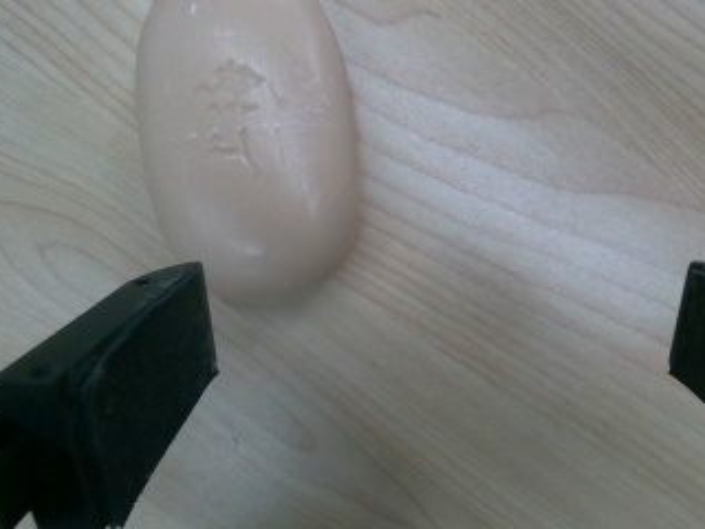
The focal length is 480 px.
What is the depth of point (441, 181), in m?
0.147
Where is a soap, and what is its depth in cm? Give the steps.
Position in the image: (245, 115)
Edges: (142, 150), (355, 150)
Apparent size = 355 − 142 = 213 px
Actual size ≈ 5.6 cm
Distance = focal length × actual size ÷ apparent size = 480 × 5.6 ÷ 213 = 12.6 cm
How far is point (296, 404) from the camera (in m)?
0.147
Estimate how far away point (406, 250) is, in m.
0.147
